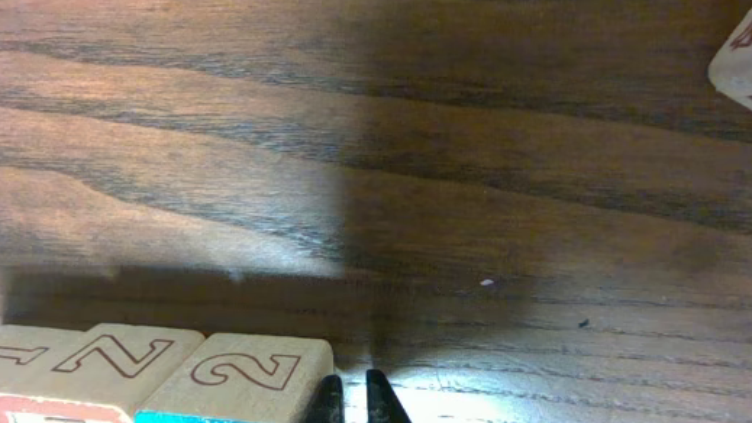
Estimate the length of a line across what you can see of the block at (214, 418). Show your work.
True span: about 2.8 cm
Opposite edges: (135, 420), (299, 417)
Apparent span = sqrt((299 - 135)^2 + (420 - 417)^2) = 164 px
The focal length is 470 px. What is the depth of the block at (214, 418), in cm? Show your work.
Distance = focal length * true span / apparent span = 470 * 2.8 / 164 = 8.0 cm
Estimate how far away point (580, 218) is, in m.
0.09
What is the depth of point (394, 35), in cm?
8.3
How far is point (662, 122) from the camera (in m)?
0.08
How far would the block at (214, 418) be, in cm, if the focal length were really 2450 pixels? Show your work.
Distance = focal length * true span / apparent span = 2450 * 2.8 / 164 = 41.8 cm
